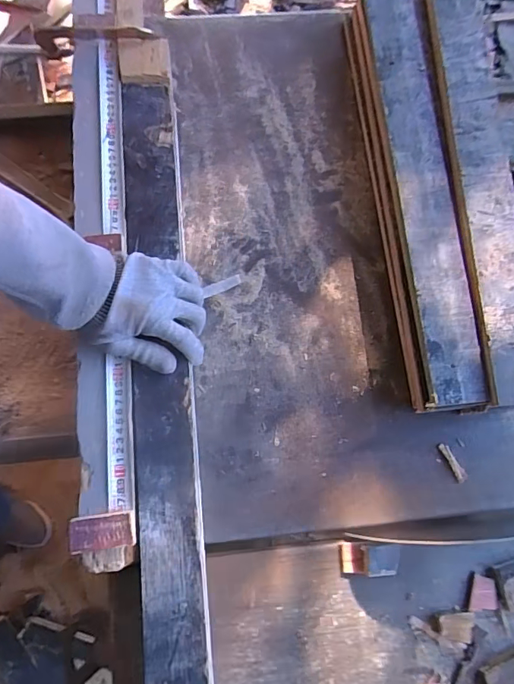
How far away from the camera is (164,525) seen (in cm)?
45.5

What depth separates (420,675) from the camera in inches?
19.52

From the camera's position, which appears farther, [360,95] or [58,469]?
[58,469]

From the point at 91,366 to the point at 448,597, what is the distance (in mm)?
475

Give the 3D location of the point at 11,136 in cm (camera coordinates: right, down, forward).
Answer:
(-36.3, -30.6, 64.9)

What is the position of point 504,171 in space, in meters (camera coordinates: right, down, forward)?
(0.294, -0.203, 0.532)

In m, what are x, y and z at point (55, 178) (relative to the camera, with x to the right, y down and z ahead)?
(-0.302, -0.244, 0.656)

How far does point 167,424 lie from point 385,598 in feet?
1.032

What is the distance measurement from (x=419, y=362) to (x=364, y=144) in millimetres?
305

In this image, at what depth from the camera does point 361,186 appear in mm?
598

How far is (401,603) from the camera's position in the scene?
1.667 ft

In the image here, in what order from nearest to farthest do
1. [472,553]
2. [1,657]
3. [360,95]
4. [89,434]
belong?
1. [89,434]
2. [472,553]
3. [360,95]
4. [1,657]

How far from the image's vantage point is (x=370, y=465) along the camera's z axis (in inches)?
20.87

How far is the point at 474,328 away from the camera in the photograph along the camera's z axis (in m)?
0.499

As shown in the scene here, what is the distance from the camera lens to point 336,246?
0.581 metres

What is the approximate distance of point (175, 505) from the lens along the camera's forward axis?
45.9 centimetres

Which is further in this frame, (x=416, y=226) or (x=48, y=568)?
(x=48, y=568)

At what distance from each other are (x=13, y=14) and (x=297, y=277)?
139.2cm

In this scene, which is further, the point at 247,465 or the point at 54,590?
the point at 54,590

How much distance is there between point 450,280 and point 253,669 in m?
0.483

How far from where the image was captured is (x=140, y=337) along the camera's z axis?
46.7cm

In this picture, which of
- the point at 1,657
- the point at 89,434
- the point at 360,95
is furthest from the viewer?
the point at 1,657

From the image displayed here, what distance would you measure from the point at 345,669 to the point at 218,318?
1.380 ft
